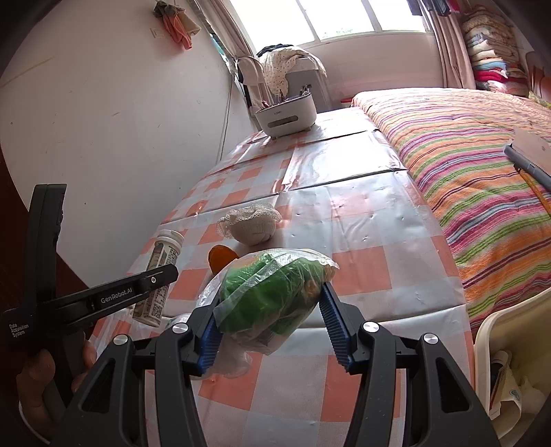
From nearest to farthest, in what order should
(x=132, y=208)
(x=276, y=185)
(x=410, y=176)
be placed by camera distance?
(x=410, y=176)
(x=276, y=185)
(x=132, y=208)

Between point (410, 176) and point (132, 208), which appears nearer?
point (410, 176)

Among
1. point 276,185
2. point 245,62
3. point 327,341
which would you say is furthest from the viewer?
point 245,62

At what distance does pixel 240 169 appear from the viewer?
0.579m

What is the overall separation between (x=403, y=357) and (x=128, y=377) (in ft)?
0.323

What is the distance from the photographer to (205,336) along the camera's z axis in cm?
7.3

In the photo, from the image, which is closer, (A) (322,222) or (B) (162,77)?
(A) (322,222)

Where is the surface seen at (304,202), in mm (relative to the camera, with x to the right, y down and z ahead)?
(44, -48, 321)

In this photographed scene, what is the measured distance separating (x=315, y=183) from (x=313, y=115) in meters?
0.428

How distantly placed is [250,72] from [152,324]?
5.363 feet

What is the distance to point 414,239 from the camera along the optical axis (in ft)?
0.624

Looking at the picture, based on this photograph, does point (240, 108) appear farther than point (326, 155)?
Yes

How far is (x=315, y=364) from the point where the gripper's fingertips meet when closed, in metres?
0.073

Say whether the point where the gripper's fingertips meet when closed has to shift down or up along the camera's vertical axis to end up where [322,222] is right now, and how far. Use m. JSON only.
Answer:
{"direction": "up", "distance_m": 0.051}

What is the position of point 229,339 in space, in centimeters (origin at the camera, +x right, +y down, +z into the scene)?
(-2.3, 5.2, 9.3)

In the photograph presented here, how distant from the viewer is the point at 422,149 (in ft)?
1.078

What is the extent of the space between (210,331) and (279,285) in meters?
0.037

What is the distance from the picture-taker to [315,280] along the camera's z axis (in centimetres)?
10.6

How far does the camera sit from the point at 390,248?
0.644 feet

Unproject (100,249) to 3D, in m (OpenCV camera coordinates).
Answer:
(-0.530, 0.045, 0.477)

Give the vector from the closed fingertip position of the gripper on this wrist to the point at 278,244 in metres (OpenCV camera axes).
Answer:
(0.003, -0.023, 0.140)

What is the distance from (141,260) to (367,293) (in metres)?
0.442

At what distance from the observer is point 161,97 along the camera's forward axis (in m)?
0.699

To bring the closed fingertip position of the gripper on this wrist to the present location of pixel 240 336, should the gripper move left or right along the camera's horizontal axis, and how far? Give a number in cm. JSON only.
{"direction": "left", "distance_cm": 1.7}

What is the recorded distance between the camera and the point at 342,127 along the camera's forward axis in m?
0.556

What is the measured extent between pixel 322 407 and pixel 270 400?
0.041 metres

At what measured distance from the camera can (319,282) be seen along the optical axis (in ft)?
0.355
